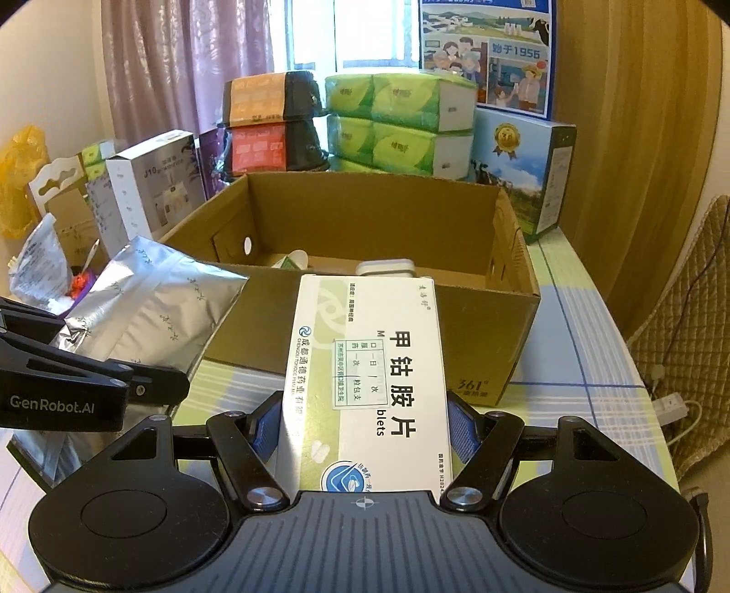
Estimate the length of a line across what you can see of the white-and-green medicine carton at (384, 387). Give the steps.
Physical size ~ 6.2 cm
Edges: (285, 385), (445, 389)
Size in pixels = sqrt((445 - 285)**2 + (389 - 385)**2) = 160 px
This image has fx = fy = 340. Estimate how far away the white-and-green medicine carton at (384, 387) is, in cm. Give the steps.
Distance from the camera = focal length * physical size / size in pixels = 340 * 6.2 / 160 = 13.2 cm
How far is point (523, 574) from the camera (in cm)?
3.6
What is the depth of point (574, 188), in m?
0.58
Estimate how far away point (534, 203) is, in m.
0.46
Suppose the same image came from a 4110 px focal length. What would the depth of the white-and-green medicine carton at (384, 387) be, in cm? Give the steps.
Distance from the camera = focal length * physical size / size in pixels = 4110 * 6.2 / 160 = 159.3 cm
